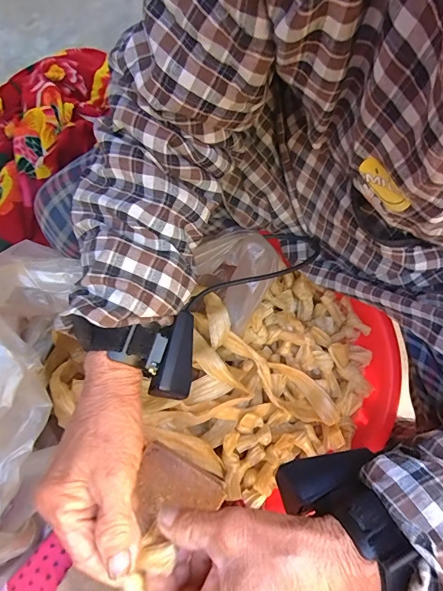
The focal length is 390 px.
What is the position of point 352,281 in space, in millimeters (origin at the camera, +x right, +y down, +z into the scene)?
(137, -15, 398)

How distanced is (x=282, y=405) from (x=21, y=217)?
0.403m

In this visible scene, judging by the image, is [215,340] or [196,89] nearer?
[196,89]

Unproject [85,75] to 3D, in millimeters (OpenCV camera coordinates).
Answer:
(-221, -359, 623)

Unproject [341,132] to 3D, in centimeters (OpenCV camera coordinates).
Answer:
(8.7, -11.8, 27.0)

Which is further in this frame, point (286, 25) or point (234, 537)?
point (234, 537)

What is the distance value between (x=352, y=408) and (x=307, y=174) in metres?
0.276

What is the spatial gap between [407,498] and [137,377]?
18.3cm

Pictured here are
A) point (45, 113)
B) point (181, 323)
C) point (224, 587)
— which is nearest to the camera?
point (224, 587)

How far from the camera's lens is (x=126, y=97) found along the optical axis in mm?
280

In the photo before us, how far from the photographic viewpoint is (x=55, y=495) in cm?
24.3

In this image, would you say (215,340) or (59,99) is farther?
(59,99)

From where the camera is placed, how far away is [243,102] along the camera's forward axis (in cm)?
25.3

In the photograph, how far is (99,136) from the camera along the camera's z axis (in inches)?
11.60

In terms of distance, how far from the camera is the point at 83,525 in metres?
0.247

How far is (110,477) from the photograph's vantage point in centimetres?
24.4

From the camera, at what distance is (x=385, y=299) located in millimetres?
368

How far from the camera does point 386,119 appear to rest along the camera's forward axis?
0.201 meters

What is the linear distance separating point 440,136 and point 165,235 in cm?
19.4

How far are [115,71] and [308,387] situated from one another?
37.1cm

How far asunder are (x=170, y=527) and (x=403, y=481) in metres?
0.144

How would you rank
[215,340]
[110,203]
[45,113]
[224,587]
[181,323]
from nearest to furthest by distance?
[224,587]
[110,203]
[181,323]
[215,340]
[45,113]

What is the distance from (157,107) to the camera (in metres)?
0.257
